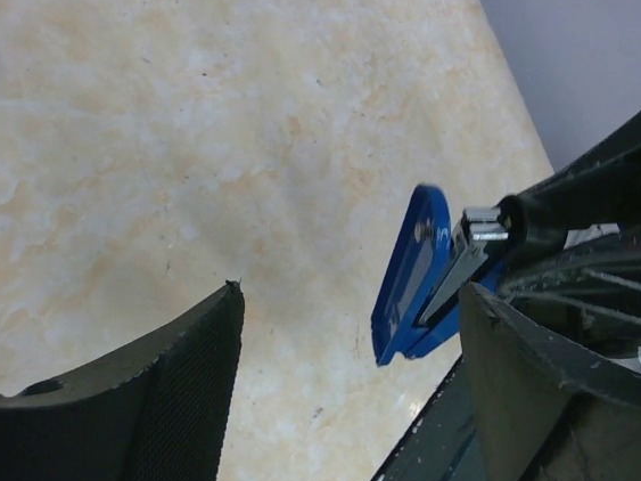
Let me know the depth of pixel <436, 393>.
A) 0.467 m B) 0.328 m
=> A
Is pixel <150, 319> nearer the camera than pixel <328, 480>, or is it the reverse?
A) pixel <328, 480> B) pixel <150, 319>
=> B
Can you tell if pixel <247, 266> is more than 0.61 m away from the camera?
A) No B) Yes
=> A
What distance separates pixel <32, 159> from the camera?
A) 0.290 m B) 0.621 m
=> A
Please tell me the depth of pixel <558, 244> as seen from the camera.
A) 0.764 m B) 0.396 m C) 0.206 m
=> C
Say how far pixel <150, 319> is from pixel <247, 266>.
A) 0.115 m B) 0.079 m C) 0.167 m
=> B
